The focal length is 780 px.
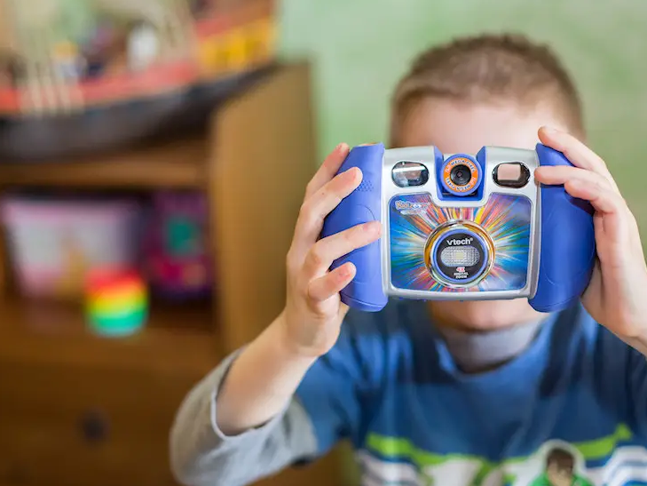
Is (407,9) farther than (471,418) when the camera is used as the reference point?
Yes

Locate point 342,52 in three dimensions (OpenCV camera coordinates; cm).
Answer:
(2, -24, 99)

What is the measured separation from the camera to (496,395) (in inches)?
21.2

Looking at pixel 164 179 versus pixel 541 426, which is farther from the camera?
pixel 164 179

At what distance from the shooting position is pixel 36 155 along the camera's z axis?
2.72ft

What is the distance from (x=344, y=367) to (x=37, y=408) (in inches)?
20.3

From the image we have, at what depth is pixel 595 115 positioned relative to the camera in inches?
30.6

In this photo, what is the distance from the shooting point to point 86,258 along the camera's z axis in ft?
3.15

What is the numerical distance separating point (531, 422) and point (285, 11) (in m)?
0.66

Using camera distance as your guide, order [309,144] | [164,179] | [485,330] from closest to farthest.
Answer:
[485,330], [164,179], [309,144]

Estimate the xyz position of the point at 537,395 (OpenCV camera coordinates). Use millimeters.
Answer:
(147, 105, 537)

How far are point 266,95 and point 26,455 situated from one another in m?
0.52

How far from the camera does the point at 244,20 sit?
92 cm

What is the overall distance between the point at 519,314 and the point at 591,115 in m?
0.29

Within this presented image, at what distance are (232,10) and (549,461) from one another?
24.4 inches

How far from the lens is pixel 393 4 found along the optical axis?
3.05 feet

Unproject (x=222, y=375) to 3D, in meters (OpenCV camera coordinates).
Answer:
(-0.07, 0.09, 0.53)

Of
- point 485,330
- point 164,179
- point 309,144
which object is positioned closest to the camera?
point 485,330

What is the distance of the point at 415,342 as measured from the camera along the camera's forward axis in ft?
1.90

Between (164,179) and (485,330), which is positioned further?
(164,179)

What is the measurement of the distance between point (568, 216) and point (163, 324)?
61cm

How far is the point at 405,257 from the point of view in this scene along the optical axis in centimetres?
42

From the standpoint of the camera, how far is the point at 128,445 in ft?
3.03
